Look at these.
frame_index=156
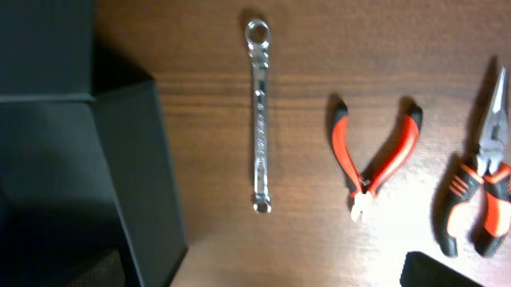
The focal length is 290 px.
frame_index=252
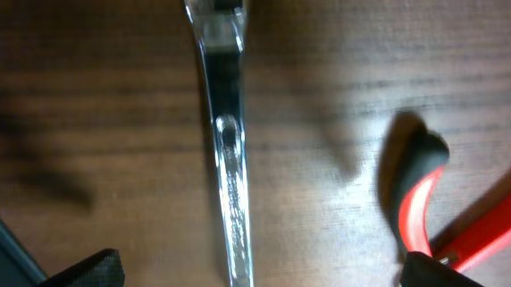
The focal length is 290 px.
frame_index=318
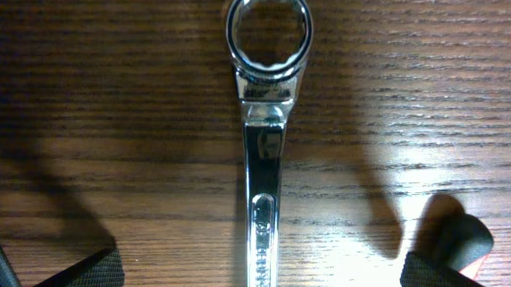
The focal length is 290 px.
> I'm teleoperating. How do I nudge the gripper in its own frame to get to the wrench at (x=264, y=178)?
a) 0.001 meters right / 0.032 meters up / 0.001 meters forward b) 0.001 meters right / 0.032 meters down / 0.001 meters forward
a
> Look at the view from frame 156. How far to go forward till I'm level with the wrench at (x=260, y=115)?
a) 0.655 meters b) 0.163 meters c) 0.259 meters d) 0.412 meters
b
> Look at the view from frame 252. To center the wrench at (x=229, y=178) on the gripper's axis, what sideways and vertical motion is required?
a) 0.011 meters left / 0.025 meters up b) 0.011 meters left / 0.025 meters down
a
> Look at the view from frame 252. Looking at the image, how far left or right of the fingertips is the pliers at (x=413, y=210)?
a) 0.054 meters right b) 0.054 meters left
a
